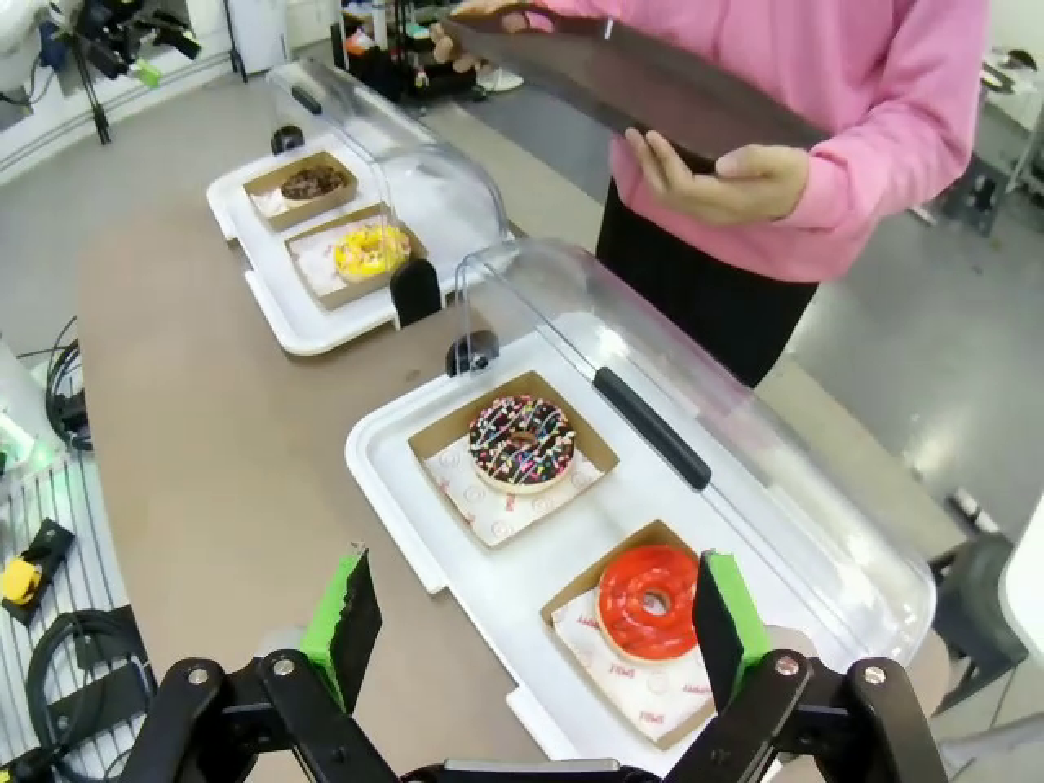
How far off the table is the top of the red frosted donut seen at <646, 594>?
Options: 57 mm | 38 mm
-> 38 mm
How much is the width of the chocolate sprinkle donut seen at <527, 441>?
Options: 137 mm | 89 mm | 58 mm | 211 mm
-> 89 mm
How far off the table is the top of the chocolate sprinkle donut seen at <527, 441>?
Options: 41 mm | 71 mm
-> 41 mm
